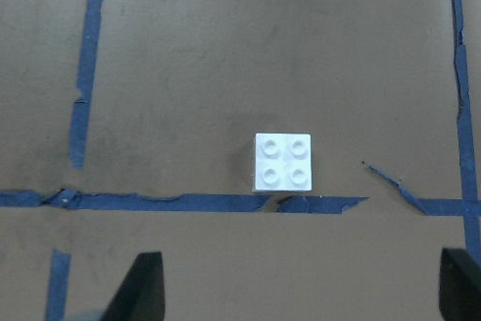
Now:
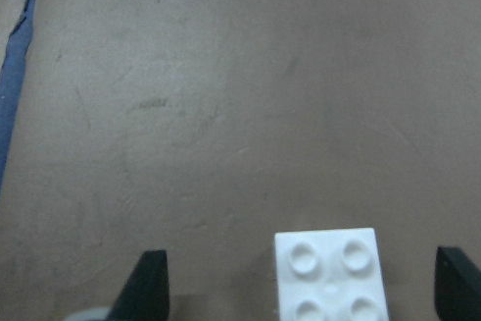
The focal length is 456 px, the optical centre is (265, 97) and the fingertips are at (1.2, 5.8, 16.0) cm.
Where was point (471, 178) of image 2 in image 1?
[373, 110]
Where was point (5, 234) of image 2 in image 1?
[96, 122]
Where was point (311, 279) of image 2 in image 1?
[273, 158]
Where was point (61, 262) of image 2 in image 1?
[131, 141]
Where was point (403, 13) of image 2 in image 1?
out of view
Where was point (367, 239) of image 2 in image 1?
[306, 139]
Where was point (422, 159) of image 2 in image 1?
[346, 96]
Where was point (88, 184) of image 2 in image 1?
[145, 97]
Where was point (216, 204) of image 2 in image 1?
[222, 114]
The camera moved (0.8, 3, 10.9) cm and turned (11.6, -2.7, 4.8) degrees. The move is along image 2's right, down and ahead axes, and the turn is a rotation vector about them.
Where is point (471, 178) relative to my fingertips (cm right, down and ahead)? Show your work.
Match in image 1: (373, 110)
Lens distortion: small
Corrected for the turn = (373, 110) rotated by (-11.6, 2.7, -4.8) degrees = (404, 194)
Shift in x = 404 − 471 = -67 px
Pixels from centre = 404 − 265 = 139 px
Depth = (focal length × move right − pixels from centre × move ahead) / shift = (456 × 0.8 − 139 × 10.9) / (-67) = (364.8 − 1515.1) / (-67) = -1150.3 / (-67) = 17.2 cm
Right of the camera = (x − centre x) × depth / focal length = (471 − 265) × 17.2 / 456 = 7.8 cm
Down from the camera = (y − centre y) × depth / focal length = (178 − 97) × 17.2 / 456 = 3.1 cm
Offset = (right, down, depth) − fingertips = (7.8, 3.1, 17.2) − (1.2, 5.8, 16.0) = (6.6, -2.7, 1.2) cm
Between the fingers? no
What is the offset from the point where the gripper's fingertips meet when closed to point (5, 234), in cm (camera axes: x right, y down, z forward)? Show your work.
Match in image 1: (96, 122)
Lens distortion: small
Corrected for the turn = (96, 122) rotated by (-11.6, 2.7, -4.8) degrees = (121, 229)
Shift in x = 121 − 5 = 116 px
Pixels from centre = 121 − 265 = -144 px
Depth = (focal length × move right − pixels from centre × move ahead) / shift = (456 × 0.8 − (-144) × 10.9) / 116 = (364.8 − (-1569.6)) / 116 = 1934.4 / 116 = 16.7 cm
Right of the camera = (x − centre x) × depth / focal length = (5 − 265) × 16.7 / 456 = -9.5 cm
Down from the camera = (y − centre y) × depth / focal length = (234 − 97) × 16.7 / 456 = 5.0 cm
Offset = (right, down, depth) − fingertips = (-9.5, 5.0, 16.7) − (1.2, 5.8, 16.0) = (-10.7, -0.8, 0.7) cm
Between the fingers? no
